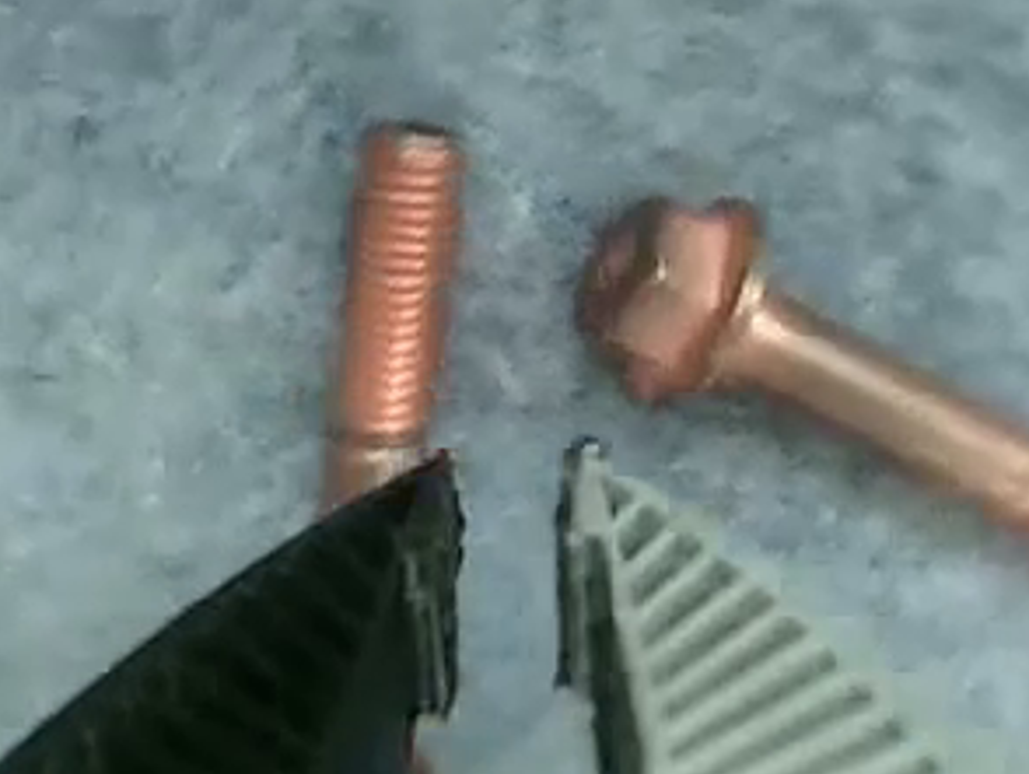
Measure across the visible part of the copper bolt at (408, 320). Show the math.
Physical size ≈ 1.0 cm
Edges: (343, 313), (447, 325)
Size in pixels = √((447 - 343)² + (325 - 313)²) = 105 px
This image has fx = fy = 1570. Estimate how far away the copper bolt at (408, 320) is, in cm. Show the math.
Distance from the camera = focal length × physical size / size in pixels = 1570 × 1.0 / 105 = 15.0 cm
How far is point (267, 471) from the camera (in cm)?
16.1
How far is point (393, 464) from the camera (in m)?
0.15
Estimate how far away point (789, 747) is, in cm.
9.5
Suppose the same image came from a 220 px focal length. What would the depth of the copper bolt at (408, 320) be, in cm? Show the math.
Distance from the camera = focal length × physical size / size in pixels = 220 × 1.0 / 105 = 2.1 cm
